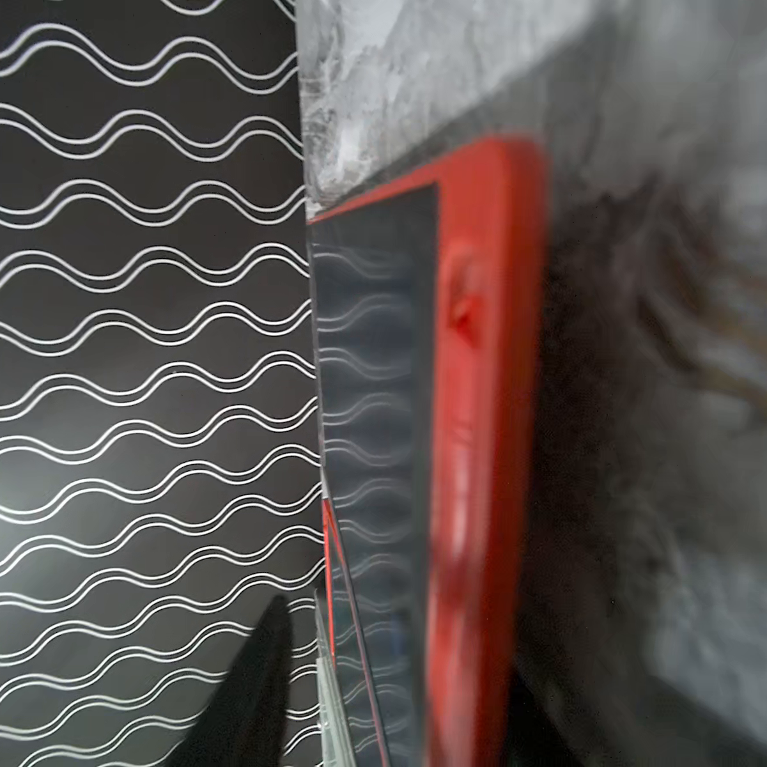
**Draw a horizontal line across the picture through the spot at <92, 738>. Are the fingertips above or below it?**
Above

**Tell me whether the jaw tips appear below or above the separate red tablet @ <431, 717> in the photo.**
Above

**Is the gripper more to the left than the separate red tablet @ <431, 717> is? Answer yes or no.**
Yes

